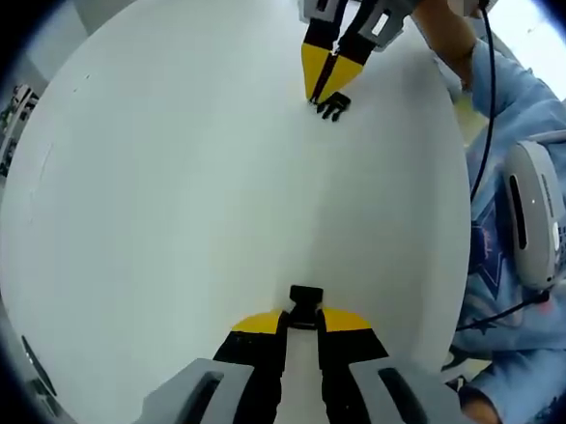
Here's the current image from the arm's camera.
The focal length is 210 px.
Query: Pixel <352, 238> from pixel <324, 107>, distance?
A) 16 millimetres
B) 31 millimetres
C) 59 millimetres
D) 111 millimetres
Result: D
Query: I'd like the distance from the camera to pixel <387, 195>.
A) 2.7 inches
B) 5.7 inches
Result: B
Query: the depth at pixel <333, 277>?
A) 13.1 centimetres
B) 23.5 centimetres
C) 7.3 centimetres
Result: A
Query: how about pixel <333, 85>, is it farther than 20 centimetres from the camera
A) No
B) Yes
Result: A
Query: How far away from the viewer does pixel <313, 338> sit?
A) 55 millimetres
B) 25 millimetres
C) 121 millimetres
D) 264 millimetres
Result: C
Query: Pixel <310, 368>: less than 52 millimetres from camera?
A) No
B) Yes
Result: A
